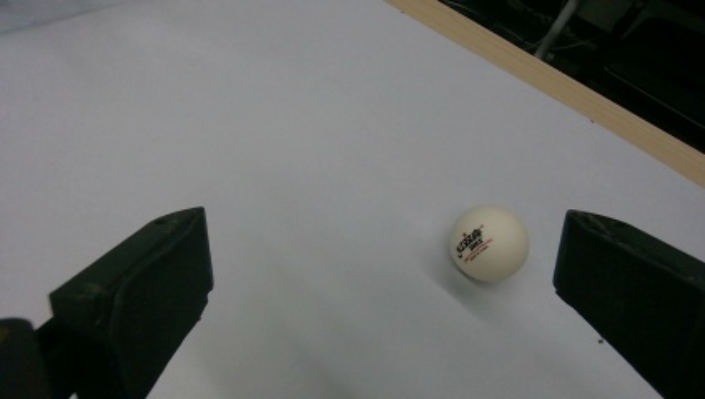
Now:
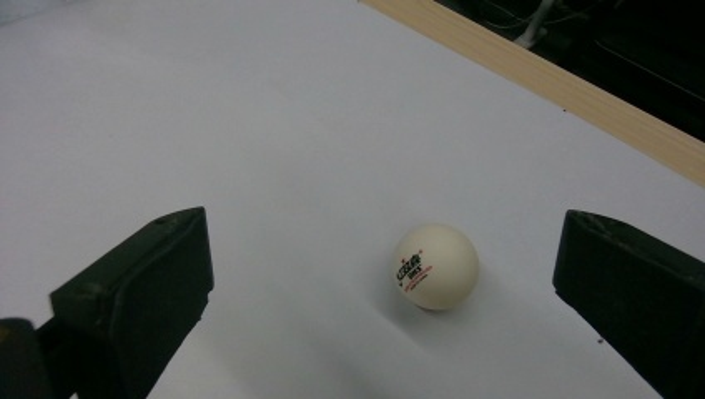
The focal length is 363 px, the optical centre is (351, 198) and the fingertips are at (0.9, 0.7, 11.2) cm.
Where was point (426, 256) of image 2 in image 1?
[487, 230]
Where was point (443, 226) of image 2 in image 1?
[498, 207]
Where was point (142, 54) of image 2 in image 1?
[212, 44]
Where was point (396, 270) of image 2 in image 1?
[456, 243]
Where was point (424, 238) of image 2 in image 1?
[484, 216]
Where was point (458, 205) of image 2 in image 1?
[500, 196]
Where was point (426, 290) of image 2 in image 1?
[483, 261]
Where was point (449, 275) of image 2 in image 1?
[505, 249]
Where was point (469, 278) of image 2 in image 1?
[521, 254]
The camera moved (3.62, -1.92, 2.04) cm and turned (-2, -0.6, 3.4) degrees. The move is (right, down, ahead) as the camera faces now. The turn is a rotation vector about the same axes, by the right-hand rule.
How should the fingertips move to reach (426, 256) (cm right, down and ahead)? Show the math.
Same point in image 1: (487, 230)
Lens distortion: small
Without the rotation = (487, 230) rotated by (2, 0.6, -3.4) degrees = (492, 209)
Parallax in x = 492 - 426 = 66 px
Pixels from centre = 492 - 351 = 141 px
Depth = (focal length * move right - pixels from centre * move ahead) / parallax = (363 * 3.62 - 141 * 2.04) / 66 = (1314.06 - 287.64) / 66 = 1026.42 / 66 = 15.6 cm
Right of the camera = (x - centre x) * depth / focal length = (426 - 351) * 15.6 / 363 = 3.2 cm
Down from the camera = (y - centre y) * depth / focal length = (256 - 198) * 15.6 / 363 = 2.5 cm
From the fingertips = (right, down, depth) - fingertips = (3.2, 2.5, 15.6) - (0.9, 0.7, 11.2) = (2.3, 1.8, 4.4) cm
Is that point where the fingertips would close? no
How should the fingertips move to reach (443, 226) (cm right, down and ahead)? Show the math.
Same point in image 1: (498, 207)
Lens distortion: small
Without the rotation = (498, 207) rotated by (2, 0.6, -3.4) degrees = (502, 185)
Parallax in x = 502 - 443 = 59 px
Pixels from centre = 502 - 351 = 151 px
Depth = (focal length * move right - pixels from centre * move ahead) / parallax = (363 * 3.62 - 151 * 2.04) / 59 = (1314.06 - 308.04) / 59 = 1006.02 / 59 = 17.1 cm
Right of the camera = (x - centre x) * depth / focal length = (443 - 351) * 17.1 / 363 = 4.3 cm
Down from the camera = (y - centre y) * depth / focal length = (226 - 198) * 17.1 / 363 = 1.3 cm
From the fingertips = (right, down, depth) - fingertips = (4.3, 1.3, 17.1) - (0.9, 0.7, 11.2) = (3.4, 0.6, 5.9) cm
Is that point where the fingertips would close? no
